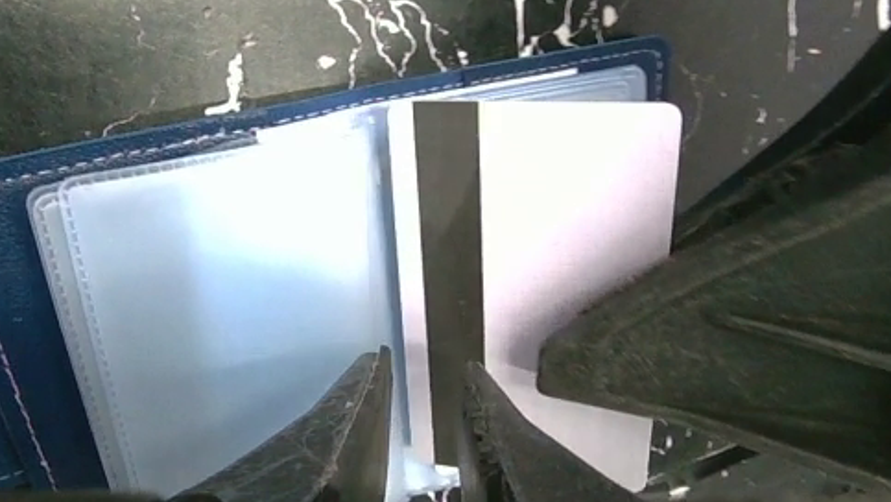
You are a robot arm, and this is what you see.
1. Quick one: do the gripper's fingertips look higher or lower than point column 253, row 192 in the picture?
lower
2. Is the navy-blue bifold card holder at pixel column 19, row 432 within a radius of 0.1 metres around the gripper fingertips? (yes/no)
yes
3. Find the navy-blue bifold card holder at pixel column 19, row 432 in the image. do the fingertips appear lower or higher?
higher
